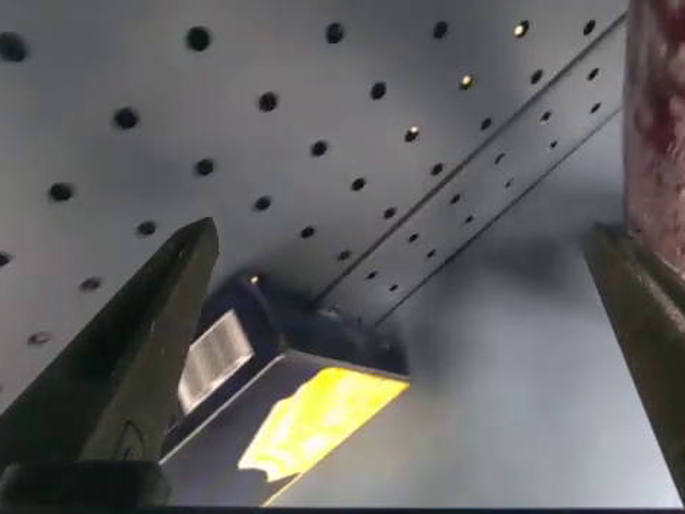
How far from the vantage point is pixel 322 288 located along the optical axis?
207 millimetres

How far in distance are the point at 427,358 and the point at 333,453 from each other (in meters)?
0.066

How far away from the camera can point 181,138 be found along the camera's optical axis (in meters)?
0.132

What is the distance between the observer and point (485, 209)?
0.225 meters

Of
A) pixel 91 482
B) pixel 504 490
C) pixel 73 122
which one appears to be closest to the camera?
pixel 91 482

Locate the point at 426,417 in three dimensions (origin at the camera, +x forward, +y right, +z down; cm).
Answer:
(21.5, 3.8, 7.3)

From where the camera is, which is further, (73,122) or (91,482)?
(73,122)

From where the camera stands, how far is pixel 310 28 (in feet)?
0.427

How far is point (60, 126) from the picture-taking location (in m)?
0.121

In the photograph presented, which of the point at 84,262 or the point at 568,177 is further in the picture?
the point at 568,177

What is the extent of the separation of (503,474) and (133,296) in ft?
0.546

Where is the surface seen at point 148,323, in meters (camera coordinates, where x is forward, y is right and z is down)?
(0.087, -0.035, 0.012)

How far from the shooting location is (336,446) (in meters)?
0.228

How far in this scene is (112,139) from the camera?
127 mm

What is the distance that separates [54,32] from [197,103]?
3.4 cm

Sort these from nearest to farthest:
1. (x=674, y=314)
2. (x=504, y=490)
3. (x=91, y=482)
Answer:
(x=91, y=482) → (x=674, y=314) → (x=504, y=490)

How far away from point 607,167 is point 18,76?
0.719 feet

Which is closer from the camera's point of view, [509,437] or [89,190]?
[89,190]

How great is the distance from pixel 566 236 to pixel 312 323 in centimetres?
12.2

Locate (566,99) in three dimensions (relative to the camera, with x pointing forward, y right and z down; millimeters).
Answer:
(199, 96, -67)

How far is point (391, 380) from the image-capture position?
0.675ft

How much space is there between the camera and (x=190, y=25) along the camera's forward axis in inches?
4.65
